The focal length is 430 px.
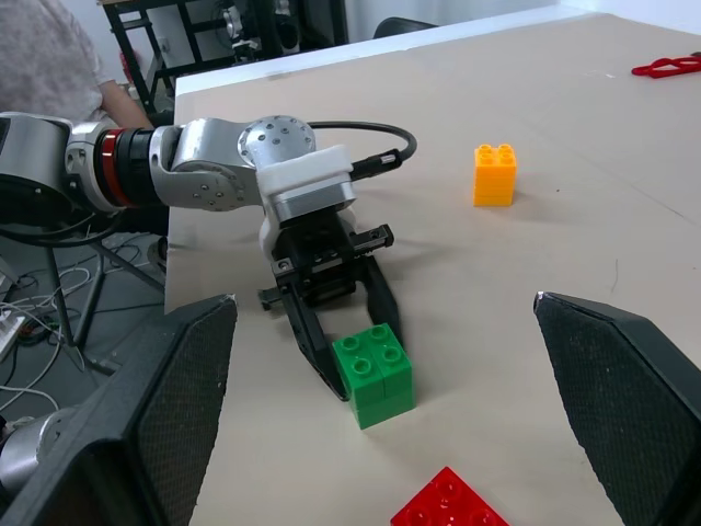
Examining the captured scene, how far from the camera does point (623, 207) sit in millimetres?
332

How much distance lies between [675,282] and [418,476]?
203 millimetres

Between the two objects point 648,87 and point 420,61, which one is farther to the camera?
point 420,61

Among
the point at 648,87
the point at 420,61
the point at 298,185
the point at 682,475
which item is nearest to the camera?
the point at 682,475

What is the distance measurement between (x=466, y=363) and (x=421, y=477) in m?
0.07

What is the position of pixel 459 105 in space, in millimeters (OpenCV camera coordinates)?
(140, -192, 525)

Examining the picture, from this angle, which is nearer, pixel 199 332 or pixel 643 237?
pixel 199 332

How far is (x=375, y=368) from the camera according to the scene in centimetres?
20.0

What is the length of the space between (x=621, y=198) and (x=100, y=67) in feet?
3.81

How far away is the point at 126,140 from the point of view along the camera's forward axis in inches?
11.72

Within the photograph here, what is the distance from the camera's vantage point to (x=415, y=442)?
20.7 cm

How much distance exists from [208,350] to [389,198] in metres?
0.31

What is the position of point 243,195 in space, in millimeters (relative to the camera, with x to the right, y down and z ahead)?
(-71, -48, 306)

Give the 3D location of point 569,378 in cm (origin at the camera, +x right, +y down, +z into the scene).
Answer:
(4.6, 2.4, 8.7)

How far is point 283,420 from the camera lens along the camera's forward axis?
0.23m

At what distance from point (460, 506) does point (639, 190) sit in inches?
12.48

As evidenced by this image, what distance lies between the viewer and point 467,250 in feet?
1.02

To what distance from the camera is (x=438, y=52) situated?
716 mm

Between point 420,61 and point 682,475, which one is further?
point 420,61

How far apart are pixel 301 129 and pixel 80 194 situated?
163 mm

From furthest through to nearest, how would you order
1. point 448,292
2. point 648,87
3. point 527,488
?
point 648,87
point 448,292
point 527,488

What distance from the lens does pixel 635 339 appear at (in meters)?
0.07

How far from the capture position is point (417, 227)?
1.117 ft
